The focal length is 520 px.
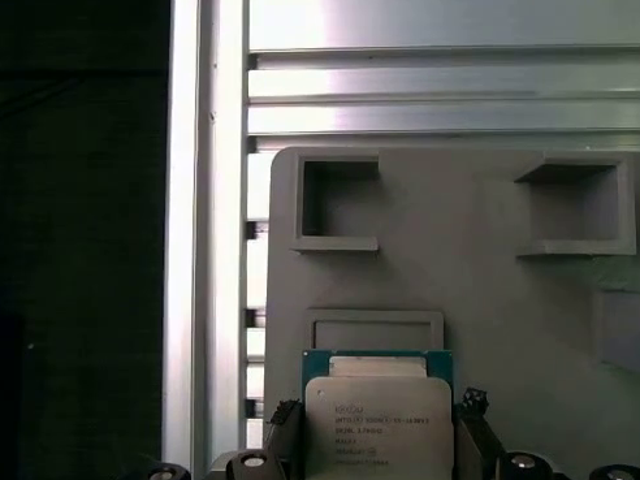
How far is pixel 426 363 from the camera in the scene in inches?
6.20

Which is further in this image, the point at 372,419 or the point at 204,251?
the point at 204,251

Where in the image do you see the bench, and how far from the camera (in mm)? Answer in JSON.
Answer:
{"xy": [505, 17], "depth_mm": 233}

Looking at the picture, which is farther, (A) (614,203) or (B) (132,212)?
(B) (132,212)

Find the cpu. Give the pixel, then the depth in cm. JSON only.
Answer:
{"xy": [379, 441], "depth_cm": 14.9}

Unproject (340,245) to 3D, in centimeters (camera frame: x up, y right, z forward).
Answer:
(-0.2, 0.8, 19.0)

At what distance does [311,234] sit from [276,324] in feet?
0.15

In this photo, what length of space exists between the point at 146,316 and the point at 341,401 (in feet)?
3.34

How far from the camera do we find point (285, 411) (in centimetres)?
15.3

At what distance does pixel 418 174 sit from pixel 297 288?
73 millimetres

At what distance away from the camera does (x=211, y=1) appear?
24.7 centimetres

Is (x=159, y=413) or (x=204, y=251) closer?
(x=204, y=251)

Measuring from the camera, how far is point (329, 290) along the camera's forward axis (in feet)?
0.75

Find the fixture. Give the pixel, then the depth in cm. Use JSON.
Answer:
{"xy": [491, 319], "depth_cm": 22.1}

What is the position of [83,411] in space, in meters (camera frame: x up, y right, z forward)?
(-0.355, -0.488, 1.099)

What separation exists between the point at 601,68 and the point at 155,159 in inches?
39.63

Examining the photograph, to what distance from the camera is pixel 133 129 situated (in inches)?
43.97

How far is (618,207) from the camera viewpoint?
7.20 inches

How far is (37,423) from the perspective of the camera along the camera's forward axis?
110.7cm

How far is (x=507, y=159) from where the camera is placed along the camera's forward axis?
0.22 meters
